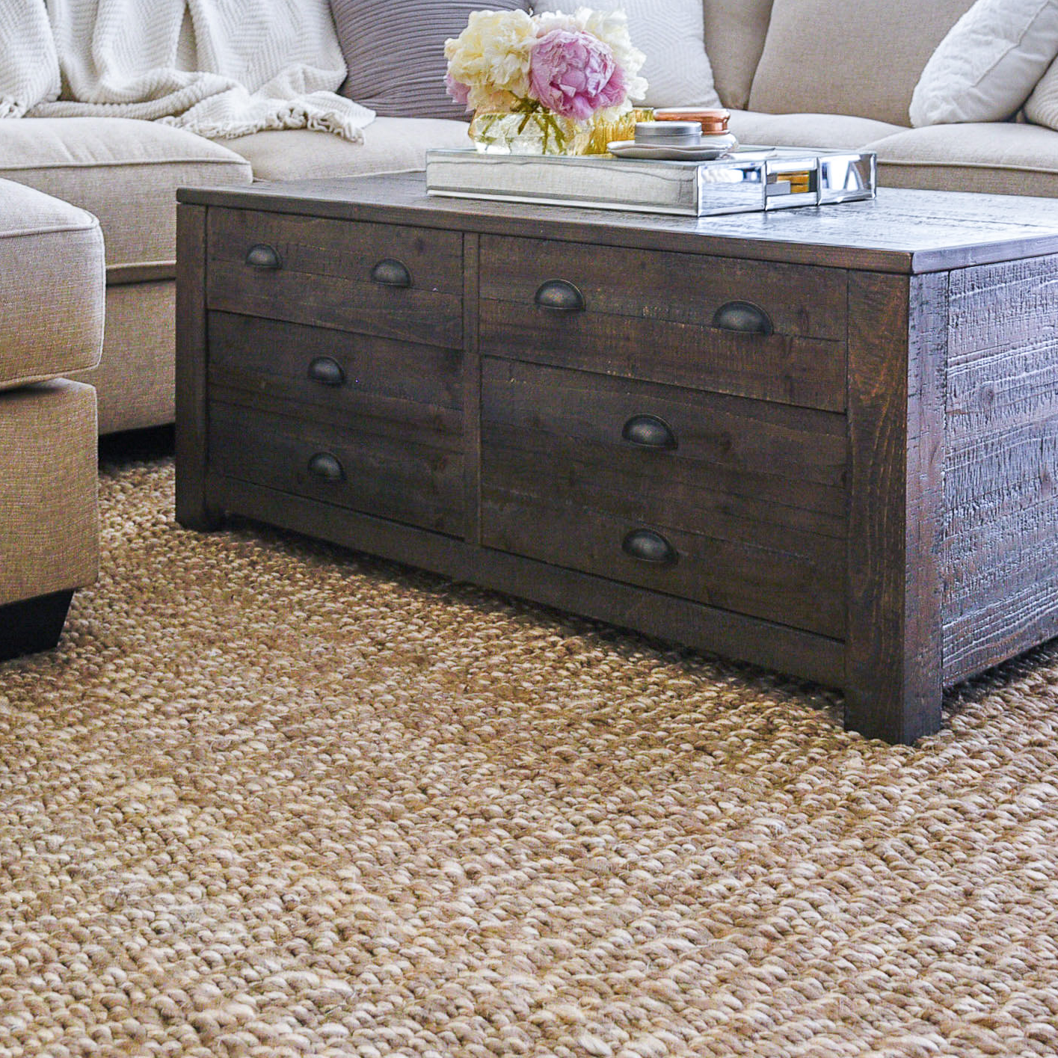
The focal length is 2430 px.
Q1. Is the flower arrangement at 543,74 farther from the camera than the sofa back cushion at 879,1, or is it the other way around?
A: the sofa back cushion
B: the flower arrangement
A1. A: the sofa back cushion

Q2. What would the gold mercury glass vase at 552,131 measure tip to tip?
A: 0.37 metres
B: 0.25 metres
A2. B: 0.25 metres

Q3. depth of the white knit throw blanket at 136,11
A: 4.26 metres
B: 6.54 metres
A3. A: 4.26 metres

Q4. Estimate depth: the gold mercury glass vase at 552,131.
A: 0.97 metres
B: 1.77 metres
C: 3.24 metres
A4. C: 3.24 metres

